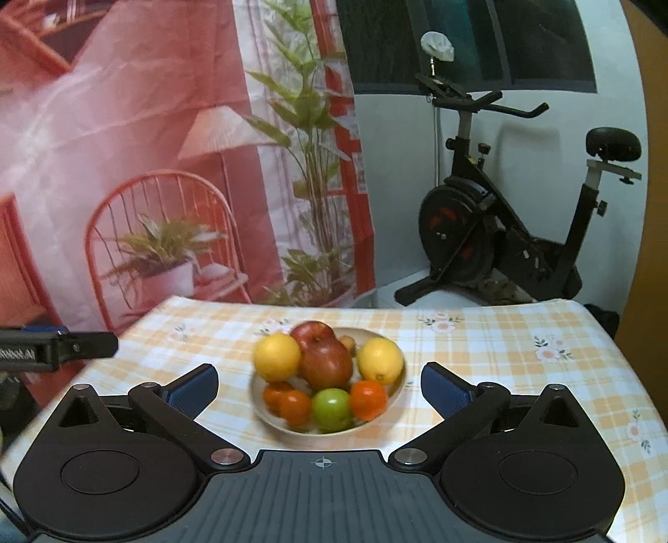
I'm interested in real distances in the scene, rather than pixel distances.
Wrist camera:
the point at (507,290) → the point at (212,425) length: 139.1 cm
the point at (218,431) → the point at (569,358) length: 47.9 cm
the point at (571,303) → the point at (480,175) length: 82.5 cm
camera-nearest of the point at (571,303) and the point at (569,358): The point at (569,358)
